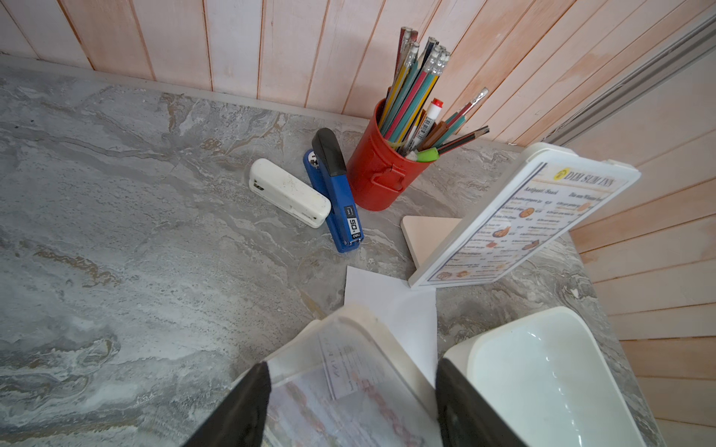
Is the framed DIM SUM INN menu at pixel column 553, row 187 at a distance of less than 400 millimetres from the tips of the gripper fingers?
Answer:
yes
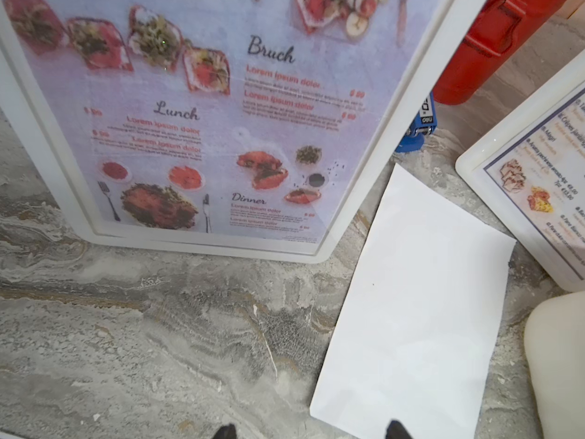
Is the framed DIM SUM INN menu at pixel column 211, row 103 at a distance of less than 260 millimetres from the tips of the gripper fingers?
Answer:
yes
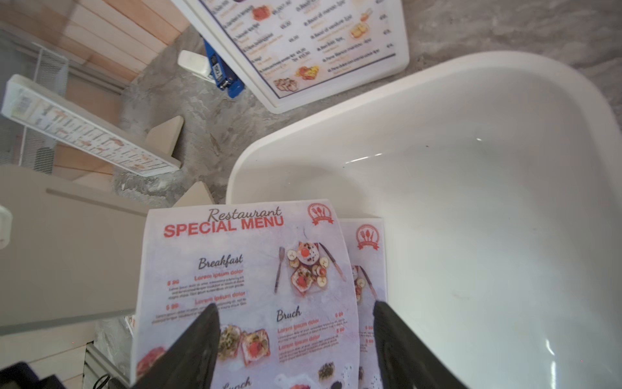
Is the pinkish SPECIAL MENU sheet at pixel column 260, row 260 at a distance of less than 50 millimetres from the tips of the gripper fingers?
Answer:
no
